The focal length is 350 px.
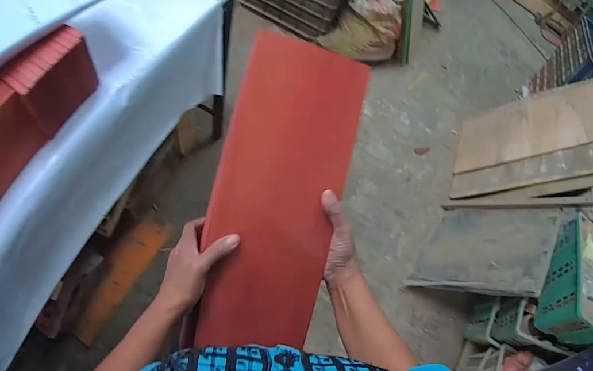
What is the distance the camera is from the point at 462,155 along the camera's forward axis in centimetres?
166.4

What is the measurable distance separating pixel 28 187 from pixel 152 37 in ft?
1.48

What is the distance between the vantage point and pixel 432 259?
137.4 cm

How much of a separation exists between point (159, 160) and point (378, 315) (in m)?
1.04

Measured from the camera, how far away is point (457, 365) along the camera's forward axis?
123.8 centimetres

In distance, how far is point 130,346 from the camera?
0.32 metres

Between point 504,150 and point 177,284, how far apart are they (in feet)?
5.23

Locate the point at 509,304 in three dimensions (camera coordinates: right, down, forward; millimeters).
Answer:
(769, 436, 1061)

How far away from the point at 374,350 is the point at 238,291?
17.7cm

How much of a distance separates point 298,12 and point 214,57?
98.1 centimetres

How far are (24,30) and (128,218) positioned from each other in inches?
29.98

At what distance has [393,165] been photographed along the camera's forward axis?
158.2cm

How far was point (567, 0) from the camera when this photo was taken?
2278mm

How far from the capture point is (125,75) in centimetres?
68.1

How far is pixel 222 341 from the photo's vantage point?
405 mm

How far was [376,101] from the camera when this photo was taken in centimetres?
175.3

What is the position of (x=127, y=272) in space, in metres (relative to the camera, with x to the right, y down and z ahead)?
(-0.616, 0.320, 1.157)

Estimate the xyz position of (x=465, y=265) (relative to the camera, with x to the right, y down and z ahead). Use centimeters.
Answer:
(63.9, 30.7, 120.5)
